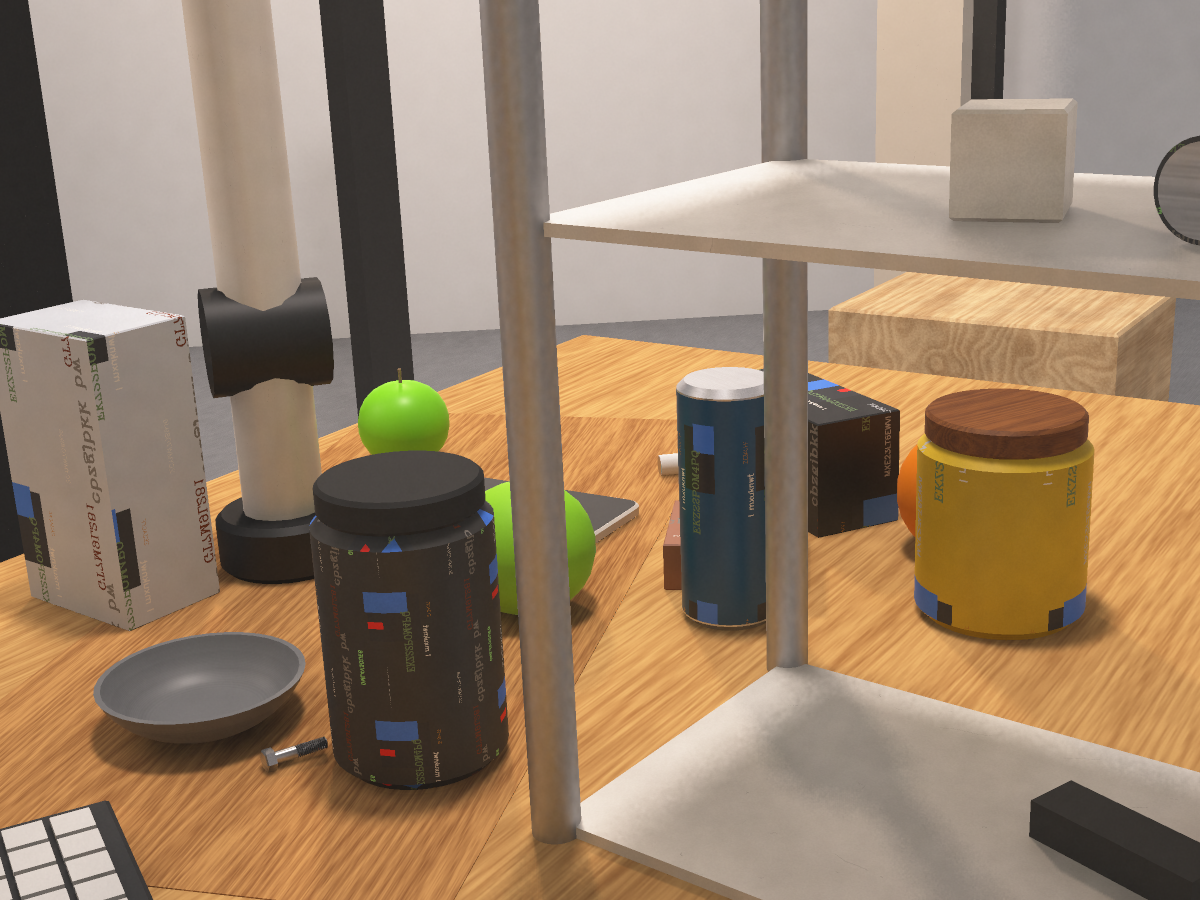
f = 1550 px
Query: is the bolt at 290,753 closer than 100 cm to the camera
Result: Yes
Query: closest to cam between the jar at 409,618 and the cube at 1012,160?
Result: cube
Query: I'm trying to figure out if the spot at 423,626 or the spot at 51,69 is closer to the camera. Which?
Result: spot at 423,626
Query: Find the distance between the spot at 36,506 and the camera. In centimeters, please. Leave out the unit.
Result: 88.2
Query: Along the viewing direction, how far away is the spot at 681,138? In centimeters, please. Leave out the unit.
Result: 427.0
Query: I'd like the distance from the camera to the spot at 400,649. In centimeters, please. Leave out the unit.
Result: 65.5
